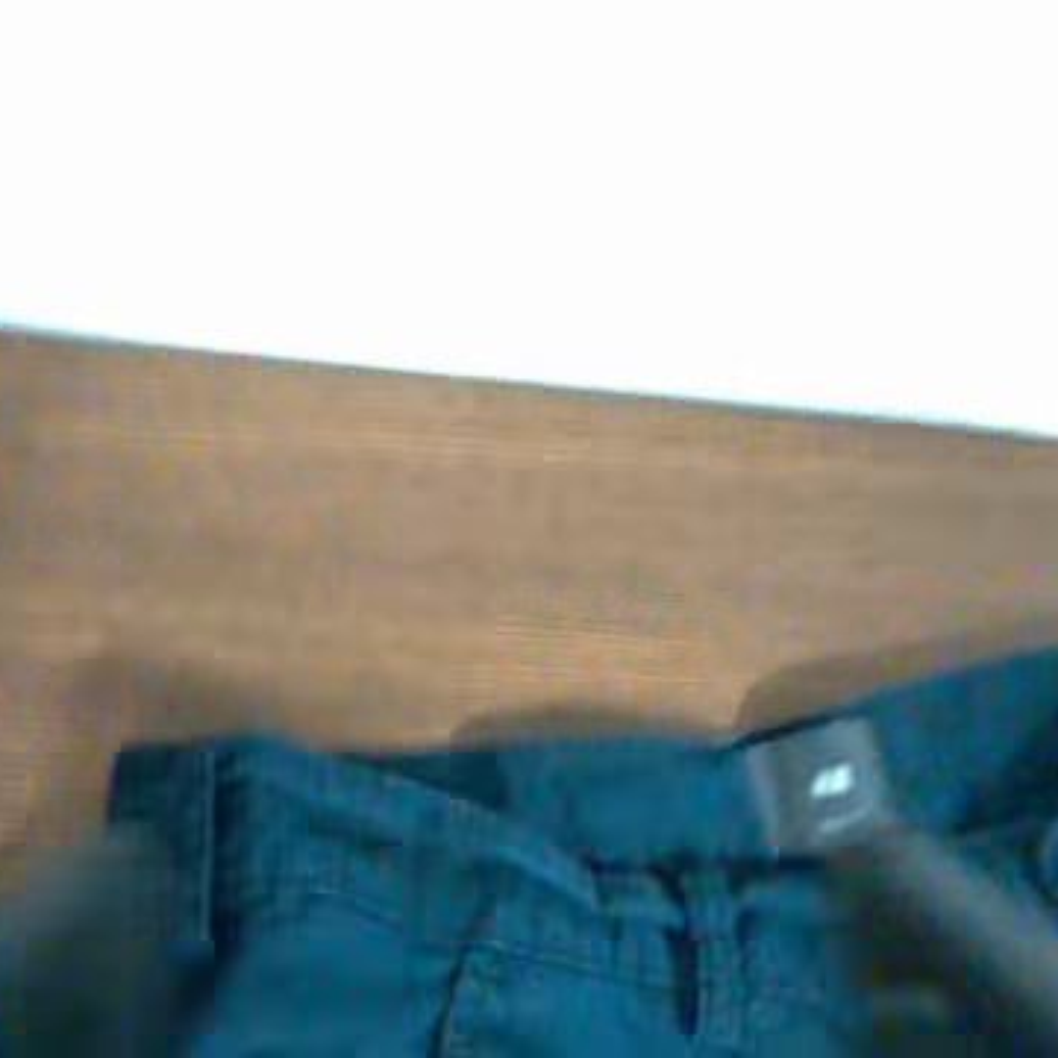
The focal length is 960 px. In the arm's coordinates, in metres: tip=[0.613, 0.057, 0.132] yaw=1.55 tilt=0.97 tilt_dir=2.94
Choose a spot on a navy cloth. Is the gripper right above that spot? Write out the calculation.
Navy cloth: pixel (527, 897)
Where the gripper would land: (341, 960)
Offset right in the picture ≈ 0.042 m
Offset up in the picture ≈ 0.014 m
Picture right, in the arm's axes = (cos(yaw), sin(yaw)) = (cos(1.55), sin(1.55)) = (0.021, 1.000)
Picture up, in the arm's axes = (-sin(yaw), cos(yaw)) = (-1.000, 0.021)
Move = offset right * picture right + offset up * picture up = 0.042 * (0.021, 1.000) + 0.014 * (-1.000, 0.021) = (-0.013, 0.042) m
Target = tip + move = (0.613, 0.057) + (-0.013, 0.042) = (0.600, 0.099) m
Distance to move = sqrt((-0.013)^2 + 0.042^2) = 0.044 m
Lined up (within 0.02 m)? 0.044 >= 0.02, so no
